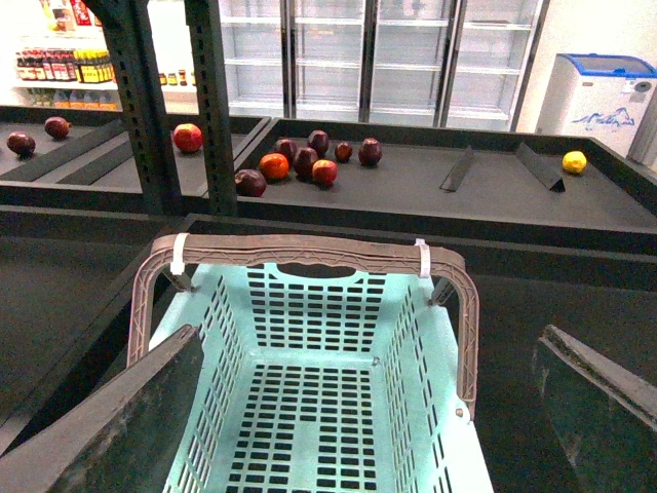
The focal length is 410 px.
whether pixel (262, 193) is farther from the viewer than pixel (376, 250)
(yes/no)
yes
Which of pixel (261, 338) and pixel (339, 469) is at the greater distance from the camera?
pixel (261, 338)
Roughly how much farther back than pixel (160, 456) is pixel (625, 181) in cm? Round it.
approximately 115 cm
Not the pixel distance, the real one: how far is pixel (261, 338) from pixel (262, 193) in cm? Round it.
approximately 57 cm
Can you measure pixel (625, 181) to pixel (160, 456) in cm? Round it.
approximately 151 cm
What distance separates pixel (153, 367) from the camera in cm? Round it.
approximately 8 cm
